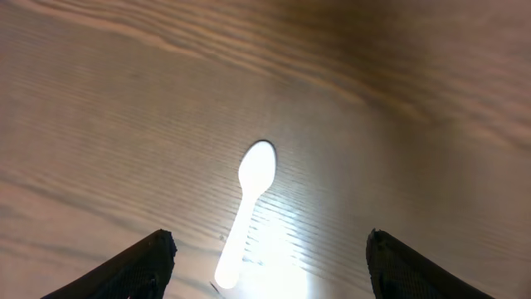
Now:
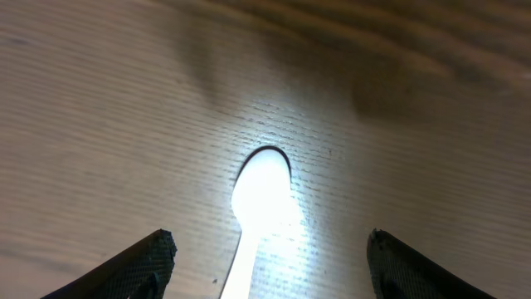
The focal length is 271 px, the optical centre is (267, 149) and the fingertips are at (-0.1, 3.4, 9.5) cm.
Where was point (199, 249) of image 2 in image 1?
[214, 210]
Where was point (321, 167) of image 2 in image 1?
[297, 156]
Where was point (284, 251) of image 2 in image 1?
[272, 214]
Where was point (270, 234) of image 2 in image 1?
[261, 201]
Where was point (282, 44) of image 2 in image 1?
[275, 82]
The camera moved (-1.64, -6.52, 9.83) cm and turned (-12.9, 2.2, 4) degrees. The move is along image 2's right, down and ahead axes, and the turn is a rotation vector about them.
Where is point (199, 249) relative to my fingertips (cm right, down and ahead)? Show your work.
In image 1: (214, 210)
Lens distortion: small
Without the rotation = (214, 210) rotated by (12.9, -2.2, -4) degrees = (207, 152)
Shift in y = 152 - 249 = -97 px
Pixels from centre = 152 - 149 = 3 px
Depth = (focal length * move down - pixels from centre * move ahead) / shift = (271 * (-6.52) - 3 * 9.83) / (-97) = (-1766.92 - 29.49) / (-97) = -1796.41 / (-97) = 18.5 cm
Right of the camera = (x - centre x) * depth / focal length = (199 - 267) * 18.5 / 271 = -4.6 cm
Down from the camera = (y - centre y) * depth / focal length = (249 - 149) * 18.5 / 271 = 6.8 cm
From the fingertips = (right, down, depth) - fingertips = (-4.6, 6.8, 18.5) - (-0.1, 3.4, 9.5) = (-4.5, 3.4, 9.0) cm
Between the fingers? no
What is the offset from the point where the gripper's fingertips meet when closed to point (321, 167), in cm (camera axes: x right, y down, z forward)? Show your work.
In image 1: (297, 156)
Lens distortion: small
Without the rotation = (297, 156) rotated by (12.9, -2.2, -4) degrees = (285, 93)
Shift in y = 93 - 167 = -74 px
Pixels from centre = 93 - 149 = -56 px
Depth = (focal length * move down - pixels from centre * move ahead) / shift = (271 * (-6.52) - (-56) * 9.83) / (-74) = (-1766.92 - (-550.48)) / (-74) = -1216.44 / (-74) = 16.4 cm
Right of the camera = (x - centre x) * depth / focal length = (321 - 267) * 16.4 / 271 = 3.3 cm
Down from the camera = (y - centre y) * depth / focal length = (167 - 149) * 16.4 / 271 = 1.1 cm
From the fingertips = (right, down, depth) - fingertips = (3.3, 1.1, 16.4) - (-0.1, 3.4, 9.5) = (3.4, -2.3, 6.9) cm
Between the fingers? no
